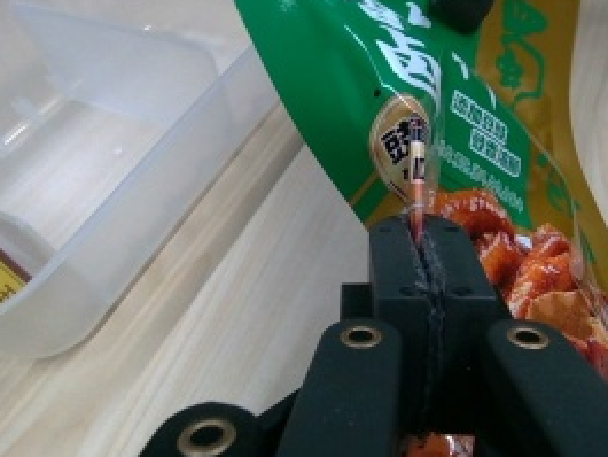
Pick the nearer of point column 409, row 141 and point column 127, row 106. -> Point column 409, row 141
Relative to the camera, is point column 51, row 24 nearer than point column 565, row 14? True or false? -> False
How much farther away does point column 83, row 58 sit than point column 411, row 155? Round it. Write numbers in words. -> Seven inches
Estimate how far from the lens point column 421, row 17 is. Round it. Write numbers in words. -> Six inches
How far is point column 51, row 24 from point column 409, row 141? Round it. Write numbers in words. -> Nine inches
Please compute the straight-line distance between point column 411, row 155 and point column 565, row 14. Round it. Write numbers in words. -> Five inches
Taking depth into account, what's the distance between point column 421, row 17 and point column 127, row 106? Round it. Write numbers in words. -> Eight inches
